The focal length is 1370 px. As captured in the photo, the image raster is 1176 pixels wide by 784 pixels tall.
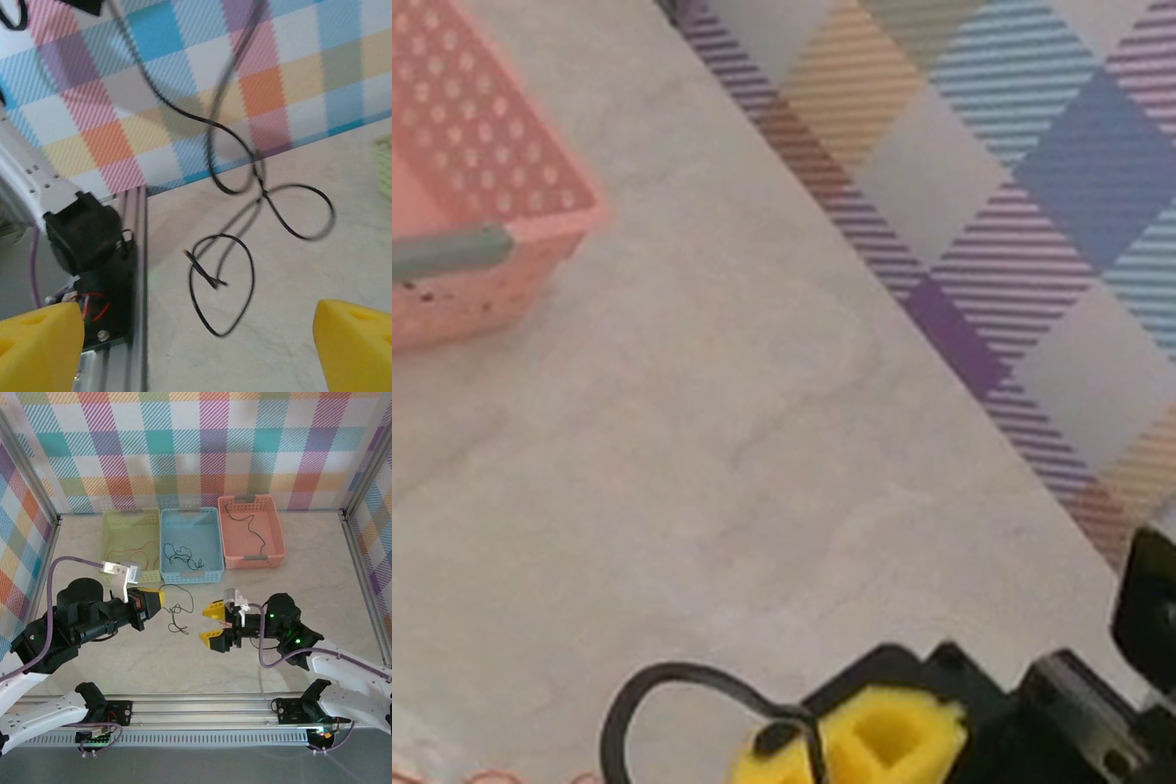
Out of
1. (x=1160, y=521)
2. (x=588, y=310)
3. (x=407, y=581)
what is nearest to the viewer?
(x=1160, y=521)

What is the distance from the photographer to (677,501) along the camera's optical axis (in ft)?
2.075

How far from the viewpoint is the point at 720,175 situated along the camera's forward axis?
0.839 meters

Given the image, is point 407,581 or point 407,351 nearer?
point 407,581

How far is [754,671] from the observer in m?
0.587

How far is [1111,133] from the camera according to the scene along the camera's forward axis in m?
0.824

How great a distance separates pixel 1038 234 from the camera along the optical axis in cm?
86.5

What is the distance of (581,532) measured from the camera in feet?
1.930

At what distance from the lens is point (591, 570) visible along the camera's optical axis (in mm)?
577

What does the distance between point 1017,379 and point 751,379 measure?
0.239m

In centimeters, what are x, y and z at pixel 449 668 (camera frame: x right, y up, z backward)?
(-12.7, -10.5, -50.7)

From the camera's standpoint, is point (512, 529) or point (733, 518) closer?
point (512, 529)

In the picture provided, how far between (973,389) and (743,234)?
203mm

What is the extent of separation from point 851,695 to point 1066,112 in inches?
25.56

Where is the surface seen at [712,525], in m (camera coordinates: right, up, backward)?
(-0.033, -0.063, -0.635)

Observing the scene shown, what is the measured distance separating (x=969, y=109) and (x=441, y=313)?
0.418m

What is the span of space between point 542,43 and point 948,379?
1.031 feet

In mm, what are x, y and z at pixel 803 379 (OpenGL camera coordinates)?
(10, 5, -745)

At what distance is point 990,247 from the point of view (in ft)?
2.916

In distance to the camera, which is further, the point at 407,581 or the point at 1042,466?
the point at 1042,466

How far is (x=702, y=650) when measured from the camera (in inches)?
22.80

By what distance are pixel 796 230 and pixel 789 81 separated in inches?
6.84

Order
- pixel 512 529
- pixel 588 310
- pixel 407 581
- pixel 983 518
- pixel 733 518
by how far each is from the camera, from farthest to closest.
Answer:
pixel 983 518, pixel 588 310, pixel 733 518, pixel 512 529, pixel 407 581
